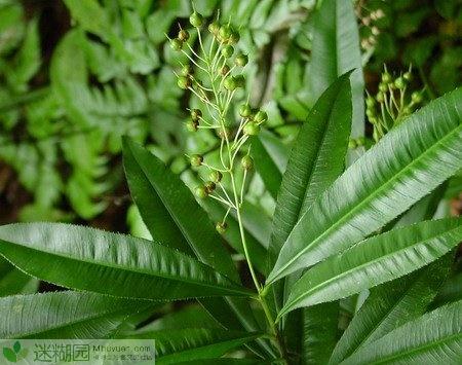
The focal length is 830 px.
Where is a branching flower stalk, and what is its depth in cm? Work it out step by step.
Pixel: (217, 121)
Edge pixels: (198, 13), (281, 353)
Span in the image = sqrt((281 - 198)^2 + (353 - 13)^2) = 350 px
Real span: about 13.9 cm
Distance = focal length * real span / span in the image = 830 * 13.9 / 350 = 33.0 cm
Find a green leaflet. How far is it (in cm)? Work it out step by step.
Pixel: (172, 210)
Edge pixels: (123, 140), (236, 281)
Span in the image = sqrt((236 - 123)^2 + (281 - 140)^2) = 181 px
Real span: about 7.7 cm
Distance = focal length * real span / span in the image = 830 * 7.7 / 181 = 35.3 cm
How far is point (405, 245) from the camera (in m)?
0.292
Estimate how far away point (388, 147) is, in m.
0.298
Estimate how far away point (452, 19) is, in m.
0.468
